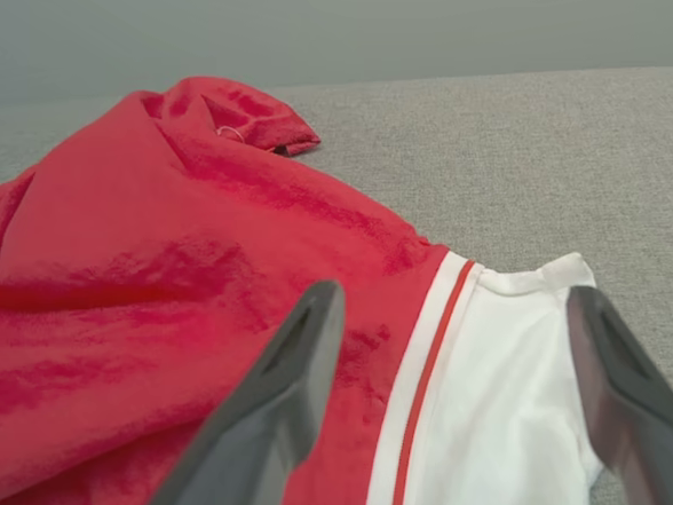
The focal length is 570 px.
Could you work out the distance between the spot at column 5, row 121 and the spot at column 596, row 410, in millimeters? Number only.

470

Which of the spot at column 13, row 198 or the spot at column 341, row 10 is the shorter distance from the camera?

spot at column 13, row 198

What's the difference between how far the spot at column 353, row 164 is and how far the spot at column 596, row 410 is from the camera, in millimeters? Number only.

253

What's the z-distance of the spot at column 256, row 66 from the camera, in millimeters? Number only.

658

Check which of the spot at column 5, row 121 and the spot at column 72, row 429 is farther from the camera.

spot at column 5, row 121

